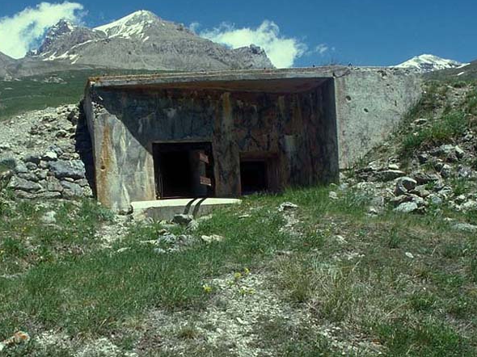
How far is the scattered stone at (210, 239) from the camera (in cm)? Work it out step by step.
Opposite edges: (200, 239), (223, 238)
True span ≈ 32.5 cm
Span in the image = sqrt((223 - 200)^2 + (239 - 238)^2) = 23 px
Focal length ≈ 580 px
Depth = focal length * true span / span in the image = 580 * 32.5 / 23 = 819.6 cm
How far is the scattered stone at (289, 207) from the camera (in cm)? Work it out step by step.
Opposite edges: (277, 208), (298, 205)
True span ≈ 34.9 cm
Span in the image = sqrt((298 - 277)^2 + (208 - 205)^2) = 21 px
Depth = focal length * true span / span in the image = 580 * 34.9 / 21 = 963.9 cm
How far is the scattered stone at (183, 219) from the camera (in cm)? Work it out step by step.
Opposite edges: (173, 217), (192, 220)
True span ≈ 34.7 cm
Span in the image = sqrt((192 - 173)^2 + (220 - 217)^2) = 19 px
Depth = focal length * true span / span in the image = 580 * 34.7 / 19 = 1059.3 cm
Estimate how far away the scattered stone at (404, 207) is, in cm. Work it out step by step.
Opposite edges: (394, 209), (417, 205)
True span ≈ 37.8 cm
Span in the image = sqrt((417 - 394)^2 + (209 - 205)^2) = 23 px
Depth = focal length * true span / span in the image = 580 * 37.8 / 23 = 953.2 cm
